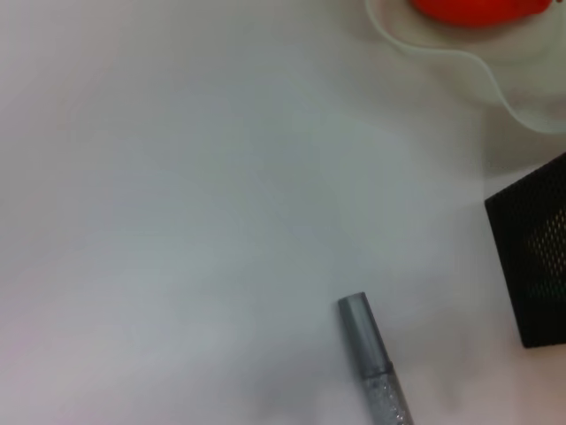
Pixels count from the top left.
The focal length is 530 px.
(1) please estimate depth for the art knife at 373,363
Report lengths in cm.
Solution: 21.5 centimeters
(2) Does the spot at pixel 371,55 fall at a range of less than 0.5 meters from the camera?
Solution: Yes
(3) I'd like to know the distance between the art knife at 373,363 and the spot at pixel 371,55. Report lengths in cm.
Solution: 15.2 centimeters
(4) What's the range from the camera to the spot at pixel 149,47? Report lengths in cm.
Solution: 24.9 centimeters
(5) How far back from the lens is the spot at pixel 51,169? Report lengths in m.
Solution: 0.224 meters
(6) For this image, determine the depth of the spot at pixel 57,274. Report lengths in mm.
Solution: 212 millimeters
